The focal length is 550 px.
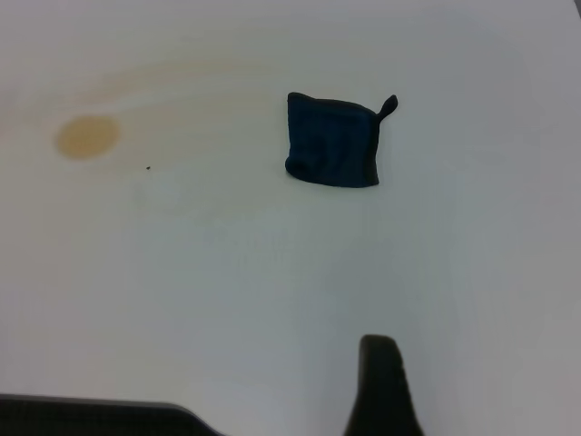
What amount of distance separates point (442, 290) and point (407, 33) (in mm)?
359

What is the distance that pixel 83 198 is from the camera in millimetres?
572

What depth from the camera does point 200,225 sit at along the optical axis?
0.553m

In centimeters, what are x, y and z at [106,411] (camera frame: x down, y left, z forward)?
(15.5, 14.7, 45.7)

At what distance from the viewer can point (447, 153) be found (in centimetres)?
59.9

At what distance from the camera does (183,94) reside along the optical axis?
2.134 feet

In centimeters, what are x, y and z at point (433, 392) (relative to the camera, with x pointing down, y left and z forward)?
(14.1, -12.3, 46.2)

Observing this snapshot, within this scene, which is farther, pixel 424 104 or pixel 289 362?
pixel 424 104

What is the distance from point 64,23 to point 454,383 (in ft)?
2.078

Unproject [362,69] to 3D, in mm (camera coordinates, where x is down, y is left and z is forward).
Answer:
(-186, -93, 671)

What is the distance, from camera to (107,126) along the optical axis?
2.048 ft

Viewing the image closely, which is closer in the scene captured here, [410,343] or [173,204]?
[410,343]

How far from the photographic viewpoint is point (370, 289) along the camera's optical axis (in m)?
0.514

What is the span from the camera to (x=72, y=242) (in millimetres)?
544

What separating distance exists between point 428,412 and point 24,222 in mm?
421

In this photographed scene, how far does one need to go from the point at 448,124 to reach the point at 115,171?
36.8cm

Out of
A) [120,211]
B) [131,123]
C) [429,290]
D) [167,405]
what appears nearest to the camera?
[167,405]

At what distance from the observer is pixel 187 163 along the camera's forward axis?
59.6cm

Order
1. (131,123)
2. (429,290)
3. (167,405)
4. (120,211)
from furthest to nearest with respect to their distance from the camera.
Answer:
(131,123) > (120,211) > (429,290) > (167,405)

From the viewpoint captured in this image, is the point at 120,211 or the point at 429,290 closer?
the point at 429,290

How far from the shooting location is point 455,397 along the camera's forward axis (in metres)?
0.460

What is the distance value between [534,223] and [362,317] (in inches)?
7.96

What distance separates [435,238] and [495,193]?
0.285ft
